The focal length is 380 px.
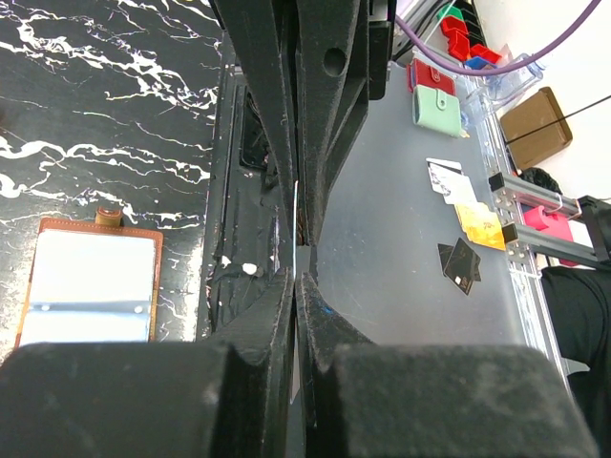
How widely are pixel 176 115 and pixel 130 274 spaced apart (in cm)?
20.4

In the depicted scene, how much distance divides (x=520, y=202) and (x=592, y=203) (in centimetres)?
19.9

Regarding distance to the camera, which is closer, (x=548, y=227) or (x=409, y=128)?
(x=409, y=128)

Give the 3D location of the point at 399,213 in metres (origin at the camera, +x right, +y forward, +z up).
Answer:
(0.152, 0.564, 0.028)

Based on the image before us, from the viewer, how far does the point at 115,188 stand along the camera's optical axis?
379 mm

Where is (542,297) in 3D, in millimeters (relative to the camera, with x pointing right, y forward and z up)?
(435, 659, -116)

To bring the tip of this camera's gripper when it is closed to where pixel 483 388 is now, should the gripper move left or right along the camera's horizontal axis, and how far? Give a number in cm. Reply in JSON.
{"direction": "right", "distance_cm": 1.8}

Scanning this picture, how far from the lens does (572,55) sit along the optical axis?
2204 millimetres

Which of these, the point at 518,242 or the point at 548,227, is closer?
the point at 518,242

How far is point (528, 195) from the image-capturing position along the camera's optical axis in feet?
2.380

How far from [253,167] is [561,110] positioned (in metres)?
2.476

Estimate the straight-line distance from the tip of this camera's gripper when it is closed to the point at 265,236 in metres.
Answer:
0.297

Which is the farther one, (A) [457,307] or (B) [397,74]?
(B) [397,74]

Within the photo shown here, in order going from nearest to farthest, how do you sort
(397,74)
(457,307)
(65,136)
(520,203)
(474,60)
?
(65,136) → (457,307) → (397,74) → (520,203) → (474,60)

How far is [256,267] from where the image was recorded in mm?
422

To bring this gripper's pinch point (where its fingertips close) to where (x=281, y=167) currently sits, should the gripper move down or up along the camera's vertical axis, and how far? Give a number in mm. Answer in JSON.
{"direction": "up", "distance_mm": 45}

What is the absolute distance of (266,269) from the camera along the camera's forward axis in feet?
1.403

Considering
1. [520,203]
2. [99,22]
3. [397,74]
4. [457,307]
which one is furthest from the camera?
[520,203]

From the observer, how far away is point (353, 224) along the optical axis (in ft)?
1.681

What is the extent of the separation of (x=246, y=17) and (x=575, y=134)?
2630 millimetres

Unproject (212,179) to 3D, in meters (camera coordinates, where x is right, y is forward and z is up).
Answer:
(-0.100, 0.436, 0.061)

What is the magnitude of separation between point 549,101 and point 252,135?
2470 millimetres

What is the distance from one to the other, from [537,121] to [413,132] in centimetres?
214.0

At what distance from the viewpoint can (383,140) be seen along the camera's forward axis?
2.002 ft

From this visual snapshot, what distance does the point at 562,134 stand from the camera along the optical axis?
2.154 meters

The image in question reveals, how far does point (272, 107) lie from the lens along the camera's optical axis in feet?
0.467

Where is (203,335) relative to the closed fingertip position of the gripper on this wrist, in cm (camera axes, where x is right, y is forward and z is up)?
(-9.2, 21.9, -8.4)
